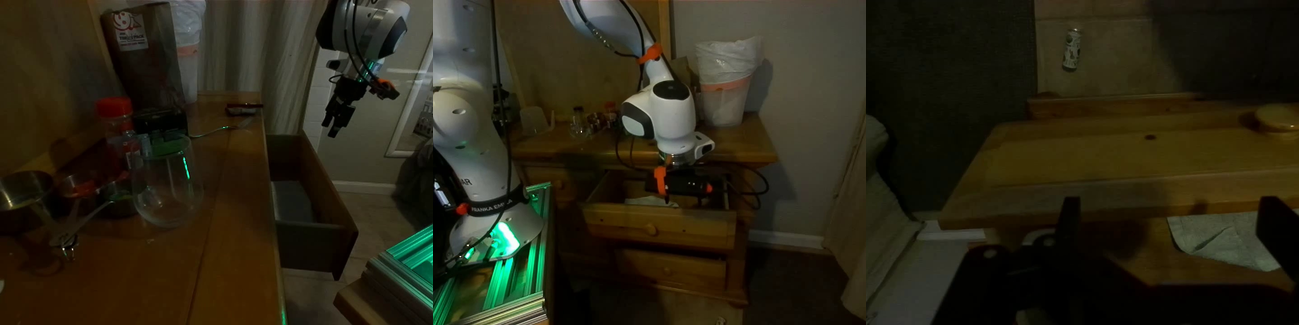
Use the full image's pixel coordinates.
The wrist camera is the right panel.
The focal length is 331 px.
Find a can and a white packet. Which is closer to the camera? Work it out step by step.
Can: pixel (1072, 49), depth ≈ 88.4 cm
White packet: pixel (1224, 241), depth ≈ 42.4 cm
Comparison: 42.4 < 88.4
Closer: white packet
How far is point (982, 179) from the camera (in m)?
0.260
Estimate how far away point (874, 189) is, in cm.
99.8
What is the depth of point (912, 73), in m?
0.913
